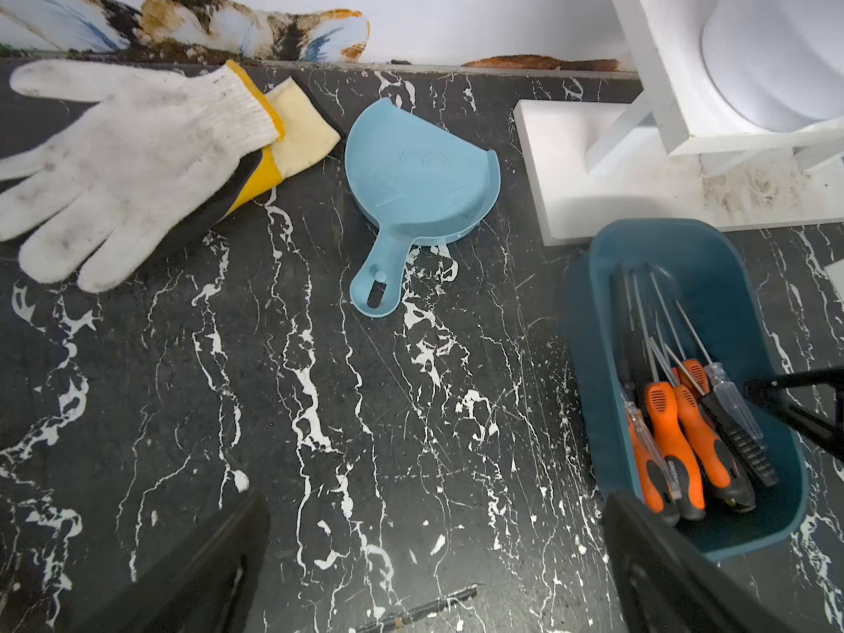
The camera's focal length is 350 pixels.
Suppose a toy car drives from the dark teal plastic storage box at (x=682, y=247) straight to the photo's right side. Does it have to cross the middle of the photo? no
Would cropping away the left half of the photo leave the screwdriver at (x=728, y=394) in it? yes
